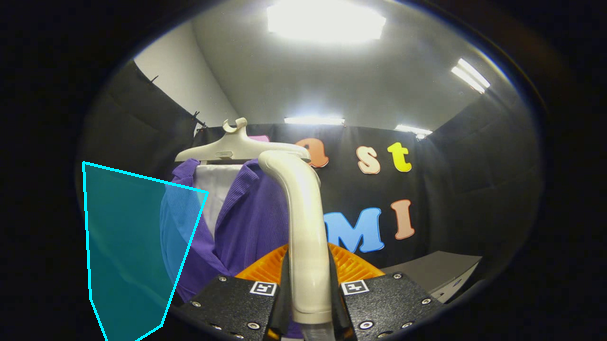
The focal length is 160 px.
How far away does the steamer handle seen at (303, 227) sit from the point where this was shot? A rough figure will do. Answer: About 115 mm
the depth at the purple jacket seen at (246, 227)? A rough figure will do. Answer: About 239 mm
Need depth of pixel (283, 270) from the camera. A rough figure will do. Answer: About 88 mm
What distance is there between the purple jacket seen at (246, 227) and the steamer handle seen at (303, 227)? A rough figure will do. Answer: About 170 mm
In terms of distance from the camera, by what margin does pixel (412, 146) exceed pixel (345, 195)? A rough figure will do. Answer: About 195 mm
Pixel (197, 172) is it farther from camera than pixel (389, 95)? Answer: No
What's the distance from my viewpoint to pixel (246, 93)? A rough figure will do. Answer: About 2306 mm
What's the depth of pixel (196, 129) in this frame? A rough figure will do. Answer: About 1029 mm
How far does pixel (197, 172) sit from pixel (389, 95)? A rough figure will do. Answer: About 2917 mm
